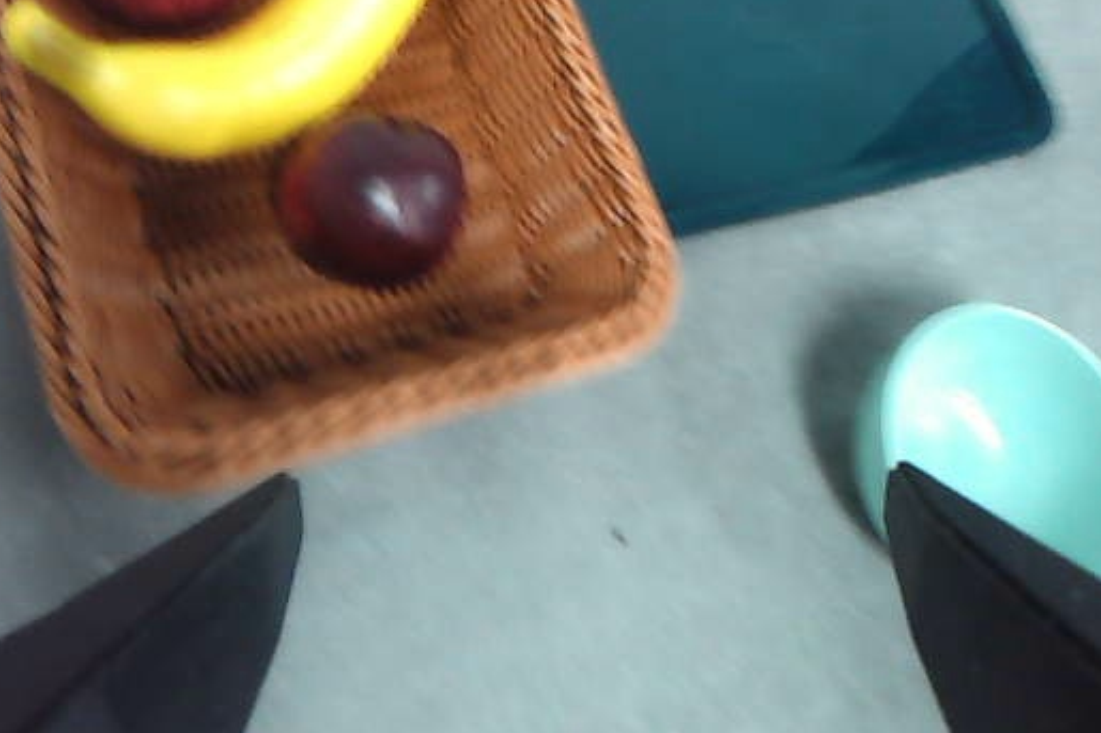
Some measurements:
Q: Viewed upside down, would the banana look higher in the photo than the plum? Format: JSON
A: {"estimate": "no"}
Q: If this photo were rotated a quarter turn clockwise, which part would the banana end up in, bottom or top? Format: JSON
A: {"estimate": "top"}
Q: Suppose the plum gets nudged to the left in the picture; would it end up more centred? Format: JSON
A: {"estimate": "no"}
